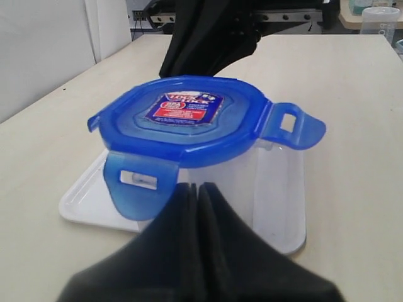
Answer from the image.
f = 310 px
Give me the range from the camera to the white tray at (79,202).
361 millimeters.
Give me the range from the camera to the lid at (188,123).
150 millimeters.
Give me the range from the camera to the surface at (310,138).
138 millimeters.
Give me the range from the camera to the surface at (171,151).
131 millimeters.
Give me the range from the camera to the surface at (395,165).
372 millimeters.
Give me the range from the camera to the surface at (371,276).
258 millimeters.
